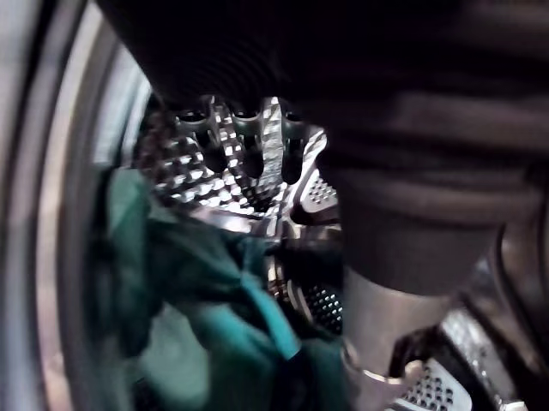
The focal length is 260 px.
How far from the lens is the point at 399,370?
0.302 feet

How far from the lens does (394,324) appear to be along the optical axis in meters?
0.081

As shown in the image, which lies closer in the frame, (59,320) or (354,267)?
(354,267)

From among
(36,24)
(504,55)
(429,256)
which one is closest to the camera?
(504,55)

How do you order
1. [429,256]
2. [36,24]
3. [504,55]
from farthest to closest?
[36,24] → [429,256] → [504,55]

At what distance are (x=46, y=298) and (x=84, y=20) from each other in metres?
0.126

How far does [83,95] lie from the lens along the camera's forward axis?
123 millimetres

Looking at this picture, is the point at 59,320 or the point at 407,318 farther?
the point at 59,320

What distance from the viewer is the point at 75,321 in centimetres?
12.7

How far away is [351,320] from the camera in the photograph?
0.287 ft

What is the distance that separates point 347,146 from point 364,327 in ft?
0.196

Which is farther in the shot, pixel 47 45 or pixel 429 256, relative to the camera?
pixel 47 45

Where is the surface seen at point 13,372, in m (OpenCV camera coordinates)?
(-0.112, 0.067, 0.106)

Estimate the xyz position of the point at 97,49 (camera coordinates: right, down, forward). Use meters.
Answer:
(-0.086, -0.077, 0.121)

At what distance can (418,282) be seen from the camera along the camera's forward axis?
7.1cm

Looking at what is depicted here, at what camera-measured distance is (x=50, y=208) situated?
0.120m

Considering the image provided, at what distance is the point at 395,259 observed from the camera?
0.068 m

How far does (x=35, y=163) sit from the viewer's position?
11.3cm

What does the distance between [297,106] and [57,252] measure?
0.432 feet

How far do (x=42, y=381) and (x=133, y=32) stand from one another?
0.144 metres

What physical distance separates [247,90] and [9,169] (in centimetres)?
11.0

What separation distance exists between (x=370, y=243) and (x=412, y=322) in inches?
1.29

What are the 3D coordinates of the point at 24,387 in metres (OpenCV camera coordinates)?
(-0.108, 0.073, 0.106)
